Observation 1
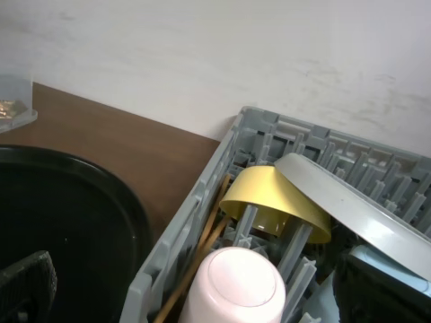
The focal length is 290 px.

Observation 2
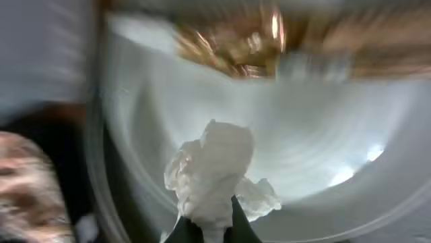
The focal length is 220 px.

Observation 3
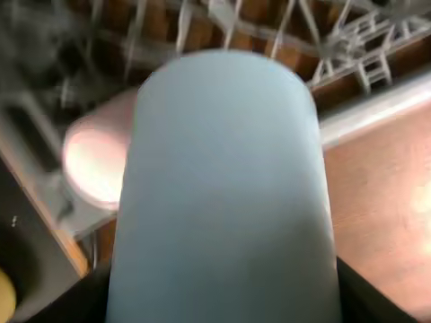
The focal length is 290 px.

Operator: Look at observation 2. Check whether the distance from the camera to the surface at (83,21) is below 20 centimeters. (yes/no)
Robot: Yes.
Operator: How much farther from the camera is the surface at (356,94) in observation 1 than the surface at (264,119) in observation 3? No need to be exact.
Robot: 49 centimeters.
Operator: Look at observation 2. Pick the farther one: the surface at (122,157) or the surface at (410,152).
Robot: The surface at (122,157).
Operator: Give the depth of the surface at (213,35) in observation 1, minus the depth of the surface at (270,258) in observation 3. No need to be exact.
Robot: 51 centimeters.
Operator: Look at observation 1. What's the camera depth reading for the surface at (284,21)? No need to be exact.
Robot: 54 centimeters.
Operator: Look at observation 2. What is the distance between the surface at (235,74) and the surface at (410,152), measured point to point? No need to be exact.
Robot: 11 centimeters.
